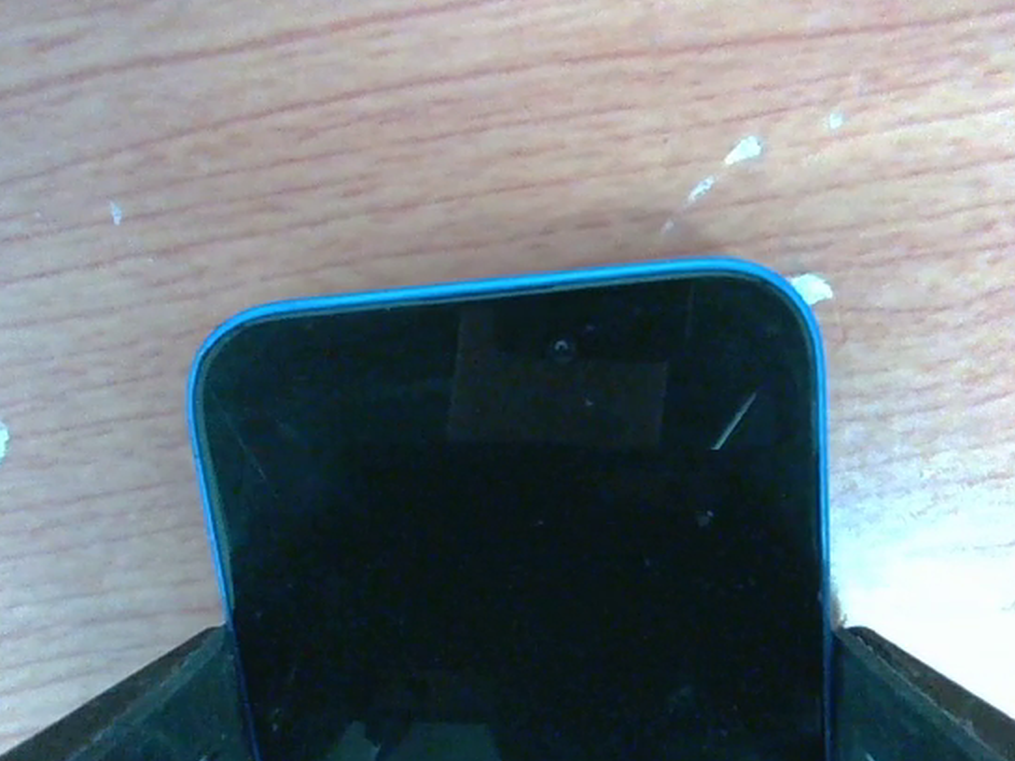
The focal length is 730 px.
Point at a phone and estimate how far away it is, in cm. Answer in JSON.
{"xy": [517, 511], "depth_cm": 8.3}
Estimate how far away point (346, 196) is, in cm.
8.7
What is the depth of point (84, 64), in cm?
8.5
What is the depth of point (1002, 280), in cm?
8.8
